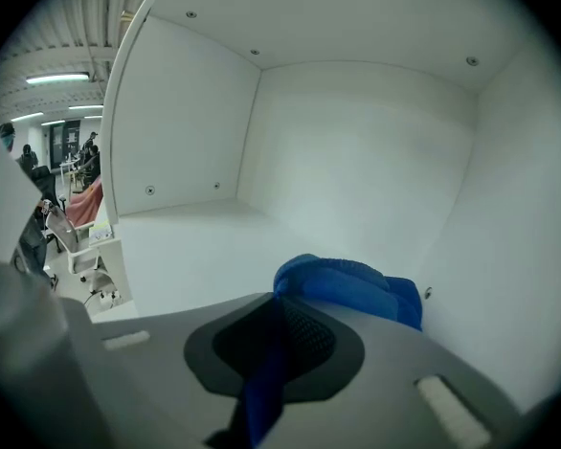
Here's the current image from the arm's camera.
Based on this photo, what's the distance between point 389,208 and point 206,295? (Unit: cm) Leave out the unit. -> 24.3
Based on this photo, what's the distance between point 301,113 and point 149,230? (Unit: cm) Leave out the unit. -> 30.2
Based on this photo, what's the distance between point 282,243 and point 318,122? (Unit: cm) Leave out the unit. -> 20.5
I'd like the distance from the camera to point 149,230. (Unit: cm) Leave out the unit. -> 16.4
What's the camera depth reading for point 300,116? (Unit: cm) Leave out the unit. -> 21.6
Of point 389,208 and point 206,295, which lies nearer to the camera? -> point 206,295
